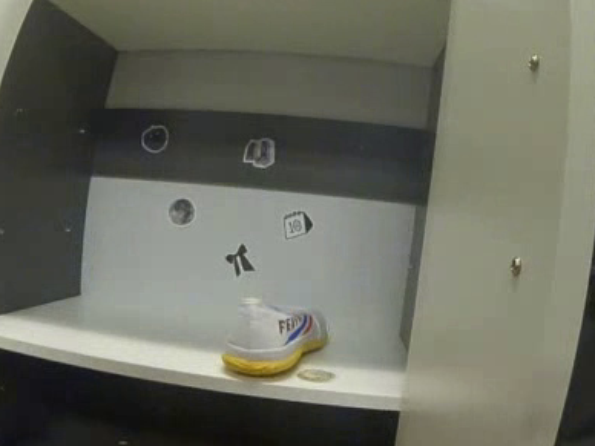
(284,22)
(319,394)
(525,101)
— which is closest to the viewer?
(525,101)

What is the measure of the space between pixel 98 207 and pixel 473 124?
1.914ft

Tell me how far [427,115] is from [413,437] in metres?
0.494

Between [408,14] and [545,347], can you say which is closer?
[545,347]

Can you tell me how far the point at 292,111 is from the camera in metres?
0.683

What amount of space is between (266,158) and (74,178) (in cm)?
28.3

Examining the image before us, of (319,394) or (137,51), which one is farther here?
(137,51)

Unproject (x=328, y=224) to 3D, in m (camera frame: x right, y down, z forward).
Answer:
(0.043, 0.002, 0.677)

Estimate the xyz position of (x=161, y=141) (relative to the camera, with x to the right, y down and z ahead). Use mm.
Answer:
(-203, -138, 701)

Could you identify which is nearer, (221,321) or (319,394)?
(319,394)

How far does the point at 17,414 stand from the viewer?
51.5 centimetres

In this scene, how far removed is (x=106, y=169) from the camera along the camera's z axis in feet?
2.319

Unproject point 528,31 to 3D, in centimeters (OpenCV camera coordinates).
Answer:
(10.8, -11.2, 20.7)

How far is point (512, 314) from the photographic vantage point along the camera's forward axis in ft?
0.615

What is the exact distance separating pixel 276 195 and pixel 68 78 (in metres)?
0.356

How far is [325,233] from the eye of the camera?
67.8cm

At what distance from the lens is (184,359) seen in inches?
18.84

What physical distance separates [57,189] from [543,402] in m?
0.649

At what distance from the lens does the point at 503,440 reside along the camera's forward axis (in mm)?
168

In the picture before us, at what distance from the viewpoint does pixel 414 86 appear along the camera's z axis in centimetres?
66.5

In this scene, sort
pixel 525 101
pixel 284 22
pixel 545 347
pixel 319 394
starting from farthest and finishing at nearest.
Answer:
pixel 284 22, pixel 319 394, pixel 525 101, pixel 545 347

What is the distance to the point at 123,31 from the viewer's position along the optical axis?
2.023 feet

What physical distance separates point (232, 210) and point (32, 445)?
465 mm
